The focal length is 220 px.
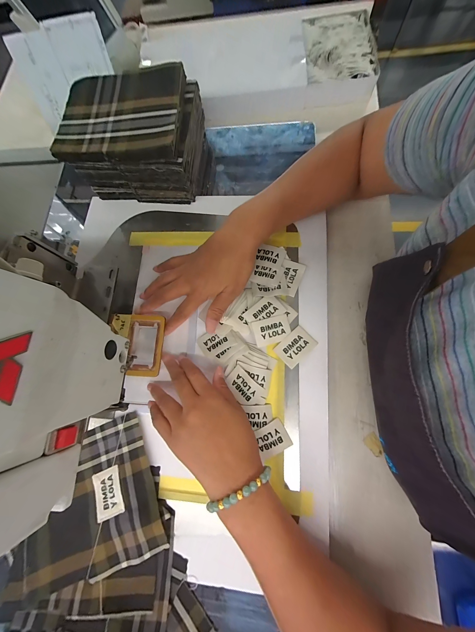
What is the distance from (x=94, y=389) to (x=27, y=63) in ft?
1.860

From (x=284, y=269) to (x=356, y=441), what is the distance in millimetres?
240

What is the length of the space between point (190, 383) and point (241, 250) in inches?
6.49

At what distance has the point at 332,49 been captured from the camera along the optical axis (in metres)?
0.392

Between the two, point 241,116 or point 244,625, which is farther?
point 241,116

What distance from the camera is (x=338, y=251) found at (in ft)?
1.127

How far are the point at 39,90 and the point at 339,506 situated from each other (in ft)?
2.604

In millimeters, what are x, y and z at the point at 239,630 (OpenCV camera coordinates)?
(2, 328, 233)

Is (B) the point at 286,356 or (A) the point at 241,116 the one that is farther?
(A) the point at 241,116

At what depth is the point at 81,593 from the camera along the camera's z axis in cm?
24.4

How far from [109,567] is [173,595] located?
2.99 inches

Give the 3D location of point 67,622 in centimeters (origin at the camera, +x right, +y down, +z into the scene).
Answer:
(-17.9, 32.3, 23.6)

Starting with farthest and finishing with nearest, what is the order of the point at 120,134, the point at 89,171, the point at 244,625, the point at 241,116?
the point at 241,116
the point at 89,171
the point at 120,134
the point at 244,625

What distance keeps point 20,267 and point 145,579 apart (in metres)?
0.343

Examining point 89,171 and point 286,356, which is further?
point 89,171

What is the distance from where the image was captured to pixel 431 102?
0.682 feet

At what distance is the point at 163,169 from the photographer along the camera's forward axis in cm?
29.8

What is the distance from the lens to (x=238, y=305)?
30.2 cm

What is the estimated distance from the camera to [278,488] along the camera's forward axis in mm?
256

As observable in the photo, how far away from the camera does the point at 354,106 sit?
408 mm

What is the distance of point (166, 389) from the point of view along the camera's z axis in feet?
0.920

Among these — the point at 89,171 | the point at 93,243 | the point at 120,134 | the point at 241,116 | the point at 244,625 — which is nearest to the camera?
the point at 244,625

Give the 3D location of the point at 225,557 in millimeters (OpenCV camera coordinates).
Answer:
(-13, 273, 252)
